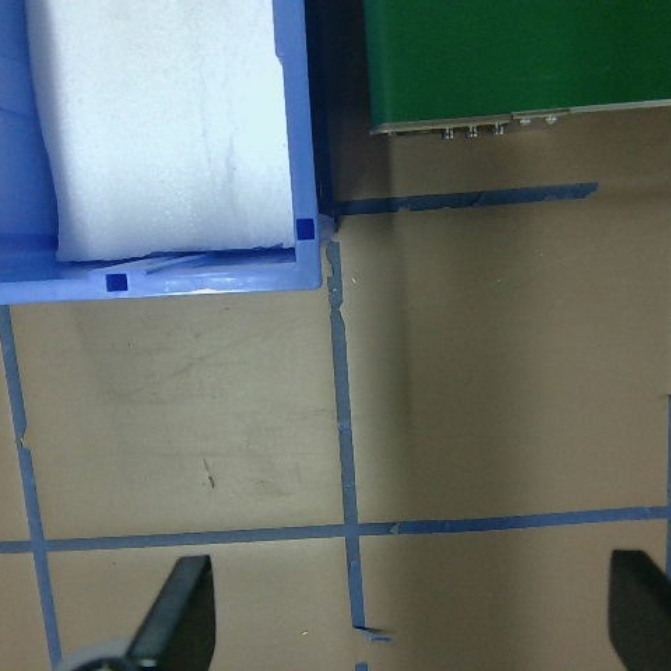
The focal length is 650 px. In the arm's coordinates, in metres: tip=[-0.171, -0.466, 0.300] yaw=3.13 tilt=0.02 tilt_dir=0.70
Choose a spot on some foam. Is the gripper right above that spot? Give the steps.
Foam: pixel (161, 91)
Where the gripper would land: (382, 363)
Gap right in the image ≈ -0.137 m
Gap up in the image ≈ 0.183 m
Image right, in the arm's axes = (cos(yaw), sin(yaw)) = (cos(3.13), sin(3.13)) = (-1.000, 0.012)
Image up, in the arm's axes = (-sin(yaw), cos(yaw)) = (-0.012, -1.000)
Move = gap right × image right + gap up × image up = -0.137 × (-1.000, 0.012) + 0.183 × (-0.012, -1.000) = (0.135, -0.185) m
Target = tip + move = (-0.171, -0.466) + (0.135, -0.185) = (-0.036, -0.651) m
Distance to move = √(0.135² + (-0.185)²) = 0.229 m
Lined up (within 0.02 m)? 0.229 ≥ 0.02, so no
